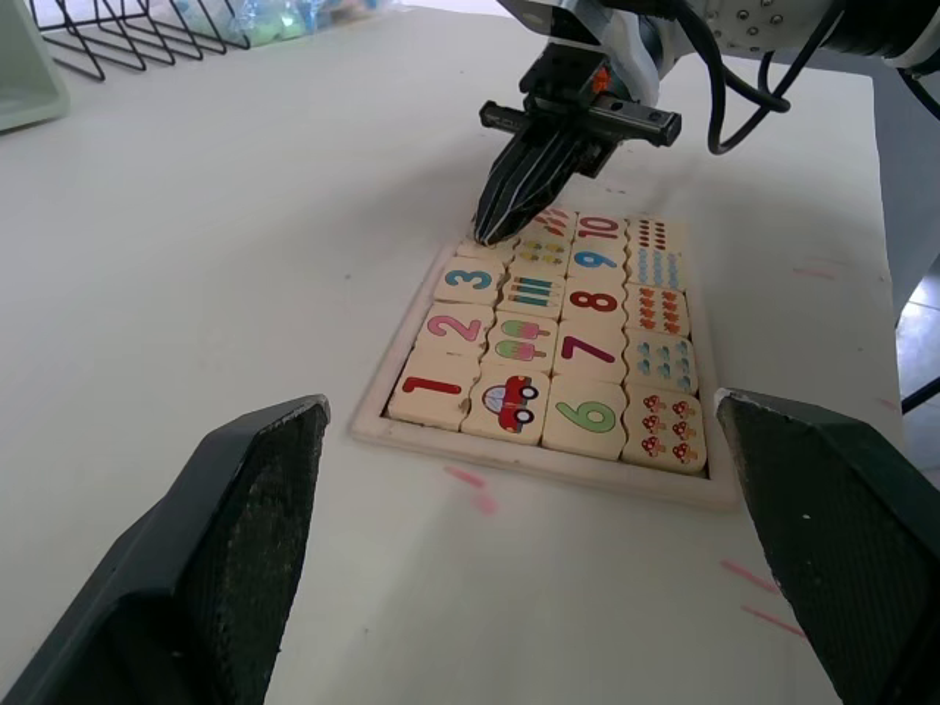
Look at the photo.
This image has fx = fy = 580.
<question>For my lab report, what is the width of the tile at 585,407? Answer in inches. A rough figure will do. Digits only.</question>
<answer>1</answer>
<question>From the camera, how far is the tile at 585,407? Answer in inches. A rough figure will do. Digits only.</question>
<answer>8</answer>
